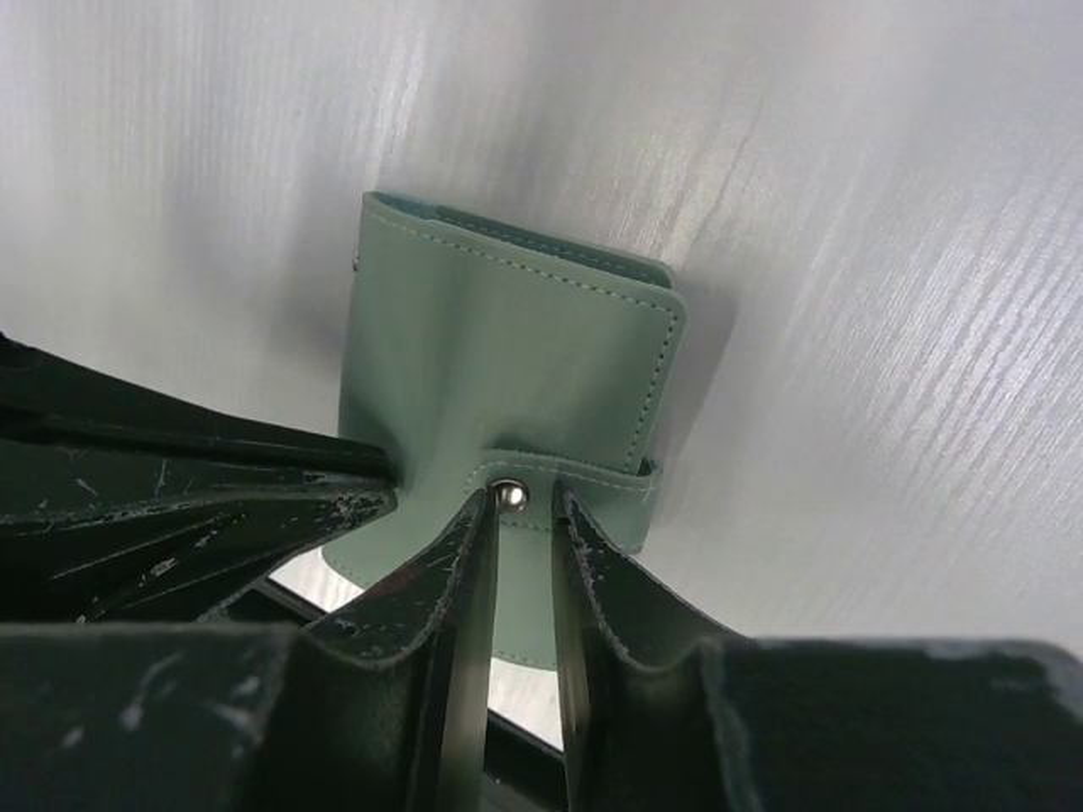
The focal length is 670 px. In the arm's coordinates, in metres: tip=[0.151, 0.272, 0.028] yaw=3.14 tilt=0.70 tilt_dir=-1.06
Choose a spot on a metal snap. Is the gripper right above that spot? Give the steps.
Metal snap: pixel (506, 493)
Going straight down, the gripper lands at: (529, 497)
Gap right in the image ≈ -0.005 m
Gap up in the image ≈ 0.001 m
Image right, in the arm's axes = (cos(yaw), sin(yaw)) = (cos(3.14), sin(3.14)) = (-1.000, 0.002)
Image up, in the arm's axes = (-sin(yaw), cos(yaw)) = (-0.002, -1.000)
Move = gap right × image right + gap up × image up = -0.005 × (-1.000, 0.002) + 0.001 × (-0.002, -1.000) = (0.005, -0.001) m
New position = tip + move = (0.151, 0.272) + (0.005, -0.001) = (0.156, 0.271) m
Distance to move = √(0.005² + (-0.001)²) = 0.005 m
Lined up (within 0.02 m)? 0.005 < 0.02, so yes
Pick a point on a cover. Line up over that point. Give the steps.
Cover: pixel (508, 347)
Going straight down, the gripper lands at: (529, 497)
Gap right in the image ≈ -0.004 m
Gap up in the image ≈ 0.035 m
Image right, in the arm's axes = (cos(yaw), sin(yaw)) = (cos(3.14), sin(3.14)) = (-1.000, 0.002)
Image up, in the arm's axes = (-sin(yaw), cos(yaw)) = (-0.002, -1.000)
Move = gap right × image right + gap up × image up = -0.004 × (-1.000, 0.002) + 0.035 × (-0.002, -1.000) = (0.004, -0.035) m
New position = tip + move = (0.151, 0.272) + (0.004, -0.035) = (0.155, 0.237) m
Distance to move = √(0.004² + (-0.035)²) = 0.035 m
Lined up before the move (within 0.02 m)? 0.035 ≥ 0.02, so no
